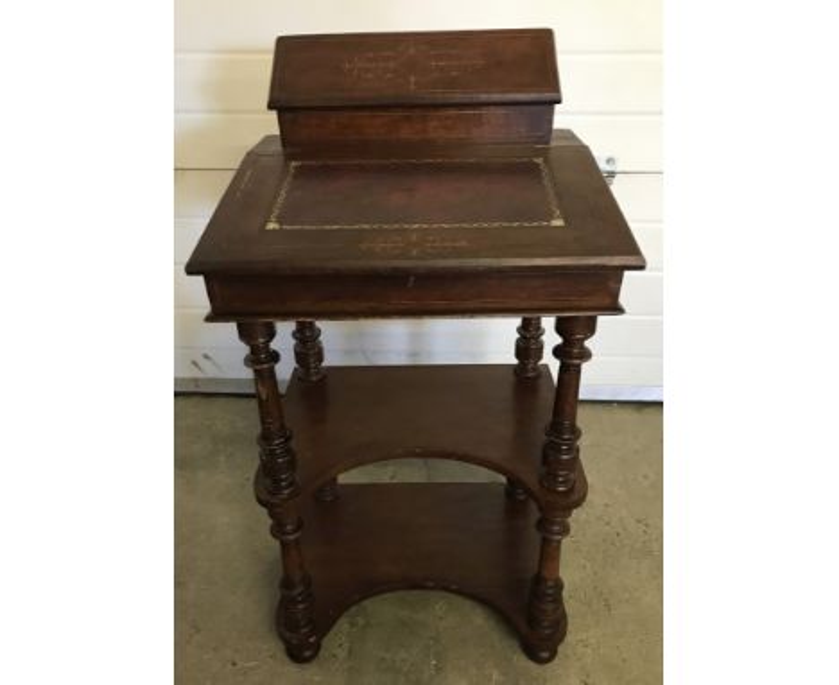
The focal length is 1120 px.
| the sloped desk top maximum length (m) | 0.5 |
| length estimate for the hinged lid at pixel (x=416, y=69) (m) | 0.4 |
